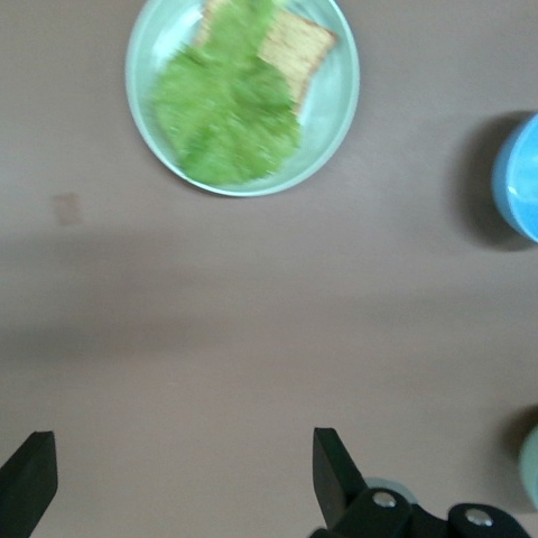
Query: Current distance from fingertips to the green bowl near <167, 25>?
Result: 356 mm
Query: Do I correct left or right to get aligned with the blue bowl near <530, 174>?
Result: Right
Query: Along the gripper's pointing direction, would the blue bowl near <530, 174> lie beyond a 180 mm advance?
Result: Yes
Query: How big a vertical shift, in the gripper's frame, aims the gripper at the blue bowl near <530, 174>?
Result: 134 mm up
